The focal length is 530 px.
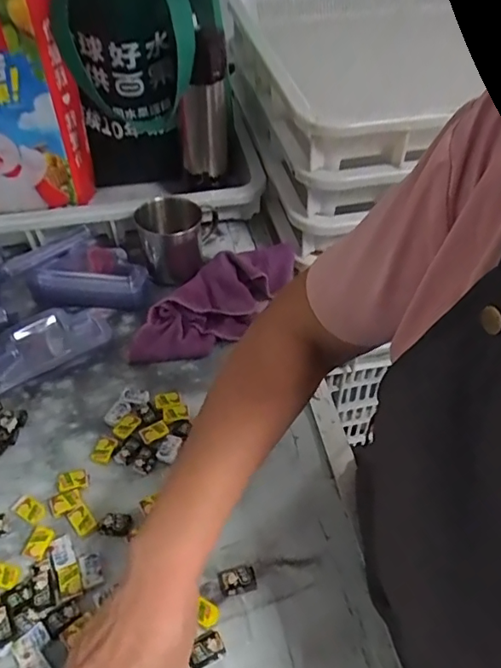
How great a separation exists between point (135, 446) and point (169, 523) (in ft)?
0.56

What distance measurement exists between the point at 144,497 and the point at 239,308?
0.818 feet

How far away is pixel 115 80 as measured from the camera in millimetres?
601

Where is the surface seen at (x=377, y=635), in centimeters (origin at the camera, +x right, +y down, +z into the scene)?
(9.8, 23.1, 40.4)

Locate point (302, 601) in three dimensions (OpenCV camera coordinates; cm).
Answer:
(4.2, 21.3, 41.9)

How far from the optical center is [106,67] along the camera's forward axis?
0.58 m

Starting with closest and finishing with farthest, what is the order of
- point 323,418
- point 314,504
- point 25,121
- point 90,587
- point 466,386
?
point 466,386 → point 90,587 → point 314,504 → point 323,418 → point 25,121

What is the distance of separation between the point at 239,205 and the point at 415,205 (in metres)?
0.44

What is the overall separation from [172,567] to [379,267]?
23.2cm

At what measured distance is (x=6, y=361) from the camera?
1.907 feet

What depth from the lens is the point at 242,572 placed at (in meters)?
0.43

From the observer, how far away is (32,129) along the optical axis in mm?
621

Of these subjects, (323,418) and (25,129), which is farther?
(25,129)

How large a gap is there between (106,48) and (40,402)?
384 mm

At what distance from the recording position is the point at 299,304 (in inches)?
15.77

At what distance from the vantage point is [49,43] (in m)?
0.51

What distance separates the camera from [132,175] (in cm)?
76.4

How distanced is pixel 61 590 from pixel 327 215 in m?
0.49

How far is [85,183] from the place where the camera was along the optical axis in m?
0.71

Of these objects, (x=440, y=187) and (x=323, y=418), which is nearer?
(x=440, y=187)

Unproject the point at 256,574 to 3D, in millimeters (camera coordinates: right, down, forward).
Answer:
(5, 196, 429)

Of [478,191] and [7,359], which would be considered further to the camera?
[7,359]

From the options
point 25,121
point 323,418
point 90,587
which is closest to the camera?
point 90,587
